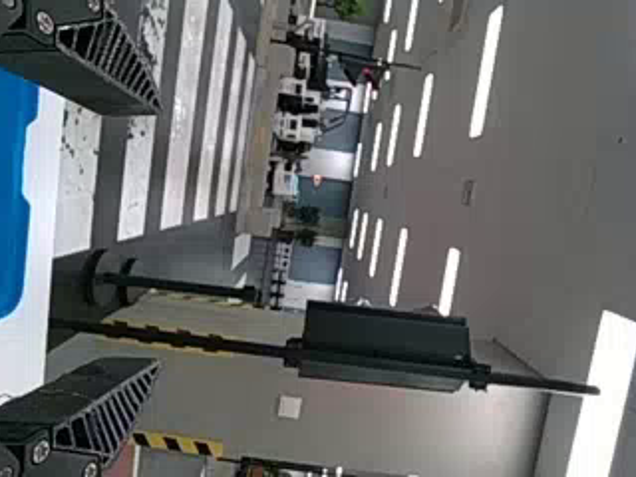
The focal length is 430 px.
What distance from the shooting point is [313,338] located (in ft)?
5.890

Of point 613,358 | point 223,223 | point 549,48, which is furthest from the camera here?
point 223,223

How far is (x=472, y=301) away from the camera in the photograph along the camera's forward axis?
3924 mm

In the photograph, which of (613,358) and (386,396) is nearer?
(613,358)

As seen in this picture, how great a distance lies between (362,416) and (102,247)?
5.917 feet

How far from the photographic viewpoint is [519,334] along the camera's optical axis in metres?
3.019

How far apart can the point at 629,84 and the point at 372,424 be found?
2399 mm

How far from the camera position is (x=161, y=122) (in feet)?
9.997

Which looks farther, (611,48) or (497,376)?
(611,48)

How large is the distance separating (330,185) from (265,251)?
2639mm

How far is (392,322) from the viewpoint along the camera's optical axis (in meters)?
1.844

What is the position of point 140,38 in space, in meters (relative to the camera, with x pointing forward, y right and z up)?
(2.503, -1.043, 1.174)

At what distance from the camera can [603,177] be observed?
2.403m

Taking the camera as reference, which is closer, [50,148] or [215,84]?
[50,148]

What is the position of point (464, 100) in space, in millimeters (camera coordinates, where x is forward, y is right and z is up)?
(5079, 1733, 1642)

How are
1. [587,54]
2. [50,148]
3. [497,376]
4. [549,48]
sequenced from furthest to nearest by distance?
[549,48]
[587,54]
[497,376]
[50,148]

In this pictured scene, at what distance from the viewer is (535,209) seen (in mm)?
3096

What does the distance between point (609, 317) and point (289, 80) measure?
27.157 feet

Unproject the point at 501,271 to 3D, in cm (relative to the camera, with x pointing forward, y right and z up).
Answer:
(344.7, 147.7, -26.4)

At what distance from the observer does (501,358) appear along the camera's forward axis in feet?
9.698

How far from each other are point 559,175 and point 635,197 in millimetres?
748

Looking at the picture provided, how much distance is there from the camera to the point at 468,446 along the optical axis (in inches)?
101.82

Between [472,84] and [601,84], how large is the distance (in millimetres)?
2501
